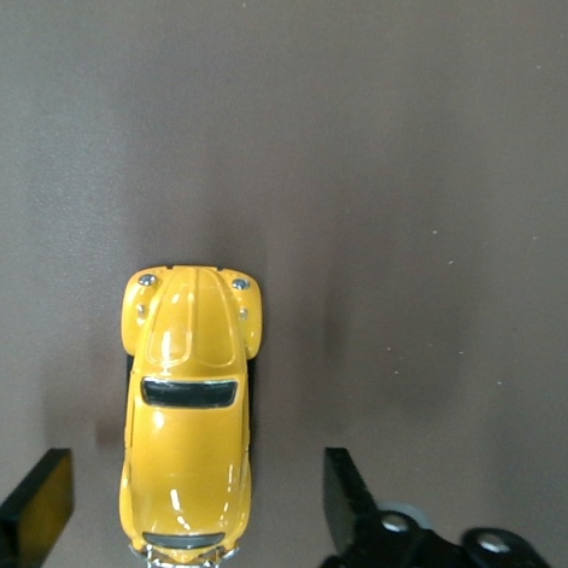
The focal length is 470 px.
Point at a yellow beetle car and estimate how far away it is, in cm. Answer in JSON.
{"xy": [188, 405], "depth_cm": 14.3}
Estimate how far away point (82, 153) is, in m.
0.167
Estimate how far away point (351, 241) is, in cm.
17.6
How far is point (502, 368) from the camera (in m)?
0.184
